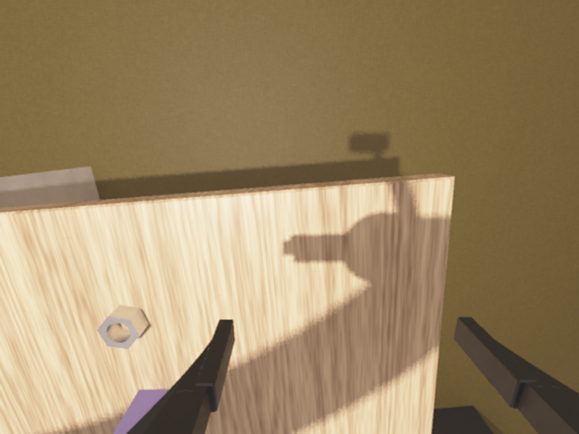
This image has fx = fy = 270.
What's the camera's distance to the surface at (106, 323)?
approximately 0.235m
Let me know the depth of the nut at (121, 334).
approximately 0.251m
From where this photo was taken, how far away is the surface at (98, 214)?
approximately 0.227m
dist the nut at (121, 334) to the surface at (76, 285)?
approximately 0.060m
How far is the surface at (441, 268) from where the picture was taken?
approximately 0.249m
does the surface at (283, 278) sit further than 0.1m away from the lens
yes
